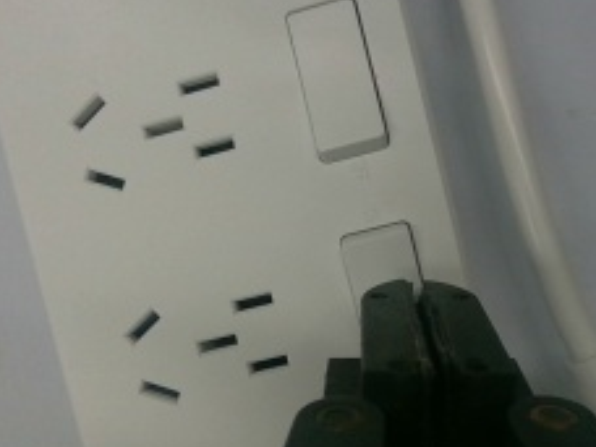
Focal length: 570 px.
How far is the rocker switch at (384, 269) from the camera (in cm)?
11.2
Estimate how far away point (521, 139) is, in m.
0.112
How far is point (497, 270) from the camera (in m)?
0.133
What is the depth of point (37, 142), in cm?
11.4
